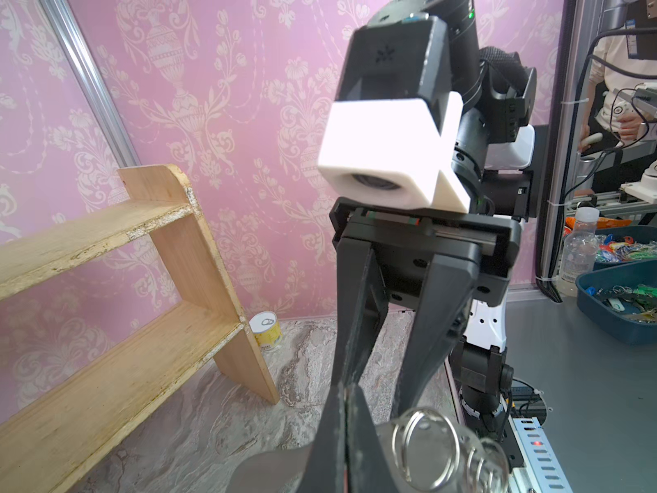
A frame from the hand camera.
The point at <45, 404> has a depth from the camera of 0.446 m.
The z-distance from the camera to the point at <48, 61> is 0.594 m.
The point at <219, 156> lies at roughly 0.708 m from the camera.
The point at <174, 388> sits 0.425 m from the camera.
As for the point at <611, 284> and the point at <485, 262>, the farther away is the point at <611, 284>.
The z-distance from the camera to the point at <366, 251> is 0.143 m.
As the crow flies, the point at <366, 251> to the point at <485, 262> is 0.062 m.
